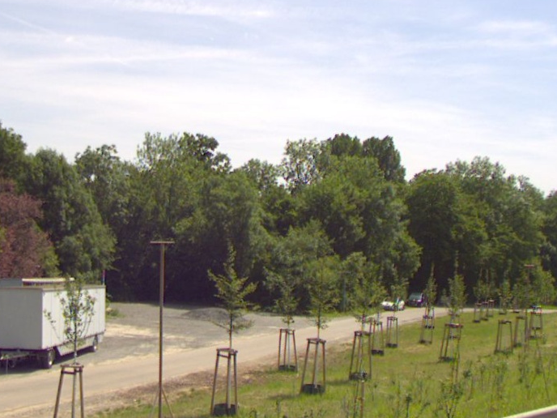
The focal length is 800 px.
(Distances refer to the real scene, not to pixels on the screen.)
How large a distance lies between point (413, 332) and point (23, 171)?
3083 cm

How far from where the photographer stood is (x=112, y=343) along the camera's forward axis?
142ft

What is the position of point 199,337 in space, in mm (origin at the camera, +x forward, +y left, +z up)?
(48170, 4718, -7436)

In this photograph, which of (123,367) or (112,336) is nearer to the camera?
(123,367)

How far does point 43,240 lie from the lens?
52.2 meters

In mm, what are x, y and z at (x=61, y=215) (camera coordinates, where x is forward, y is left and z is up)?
(60655, 16752, -376)

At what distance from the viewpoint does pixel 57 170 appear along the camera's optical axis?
2427 inches

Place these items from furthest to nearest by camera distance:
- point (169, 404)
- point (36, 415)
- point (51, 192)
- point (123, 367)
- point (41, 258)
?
point (51, 192) → point (41, 258) → point (123, 367) → point (169, 404) → point (36, 415)

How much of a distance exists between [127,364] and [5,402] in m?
10.7

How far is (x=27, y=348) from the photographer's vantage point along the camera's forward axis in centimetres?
3150

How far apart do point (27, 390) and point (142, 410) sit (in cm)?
606

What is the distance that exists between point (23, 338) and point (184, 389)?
23.3 ft

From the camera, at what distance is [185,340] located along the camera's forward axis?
4691cm

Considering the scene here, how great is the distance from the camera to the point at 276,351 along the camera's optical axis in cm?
4273

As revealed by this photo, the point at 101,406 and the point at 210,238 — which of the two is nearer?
the point at 101,406

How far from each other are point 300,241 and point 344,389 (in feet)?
169

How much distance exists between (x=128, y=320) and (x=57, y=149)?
15117 millimetres

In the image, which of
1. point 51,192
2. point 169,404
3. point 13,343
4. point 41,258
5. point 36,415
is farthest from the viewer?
point 51,192

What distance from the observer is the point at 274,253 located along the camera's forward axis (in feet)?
265

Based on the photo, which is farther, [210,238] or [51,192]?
[210,238]

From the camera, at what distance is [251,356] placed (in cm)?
4021

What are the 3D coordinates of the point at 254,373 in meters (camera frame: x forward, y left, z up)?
(35.06, 1.07, -6.84)

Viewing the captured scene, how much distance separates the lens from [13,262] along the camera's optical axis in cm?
4931
